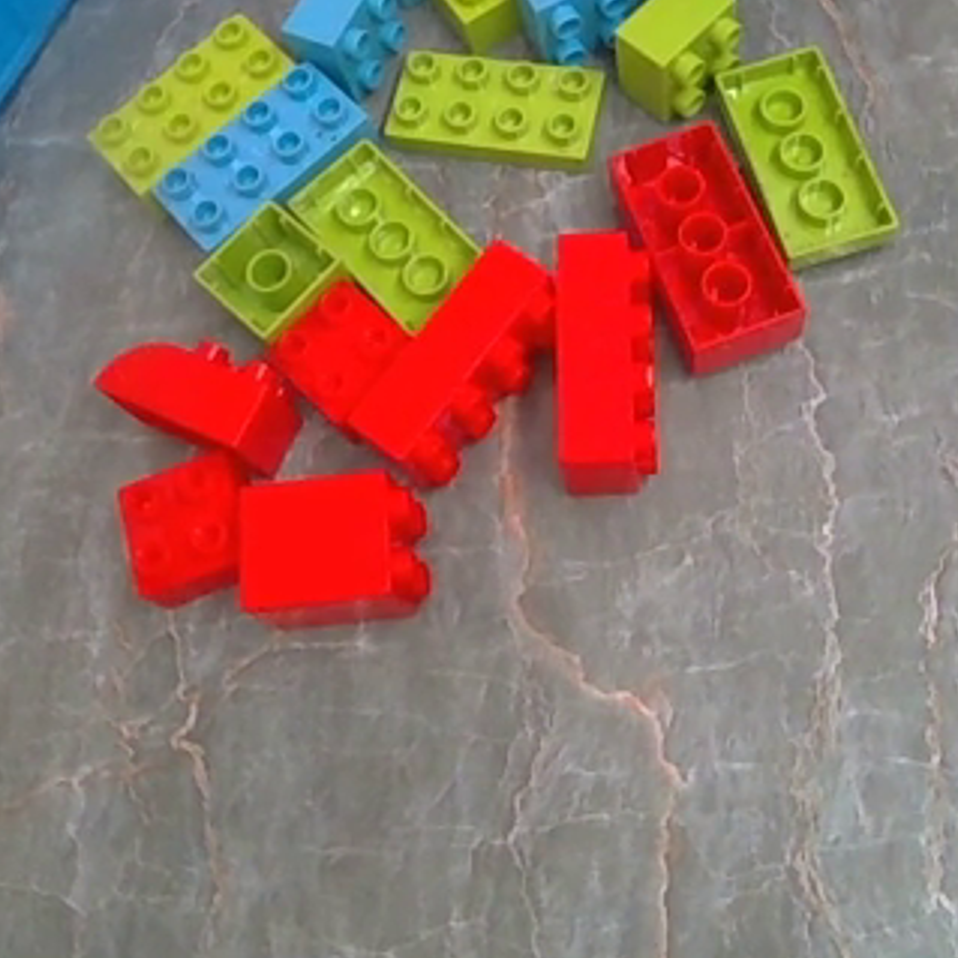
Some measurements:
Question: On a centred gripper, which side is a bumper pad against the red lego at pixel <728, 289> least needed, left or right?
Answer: Left.

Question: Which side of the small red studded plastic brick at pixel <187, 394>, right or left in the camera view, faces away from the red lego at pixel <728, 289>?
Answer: Left.

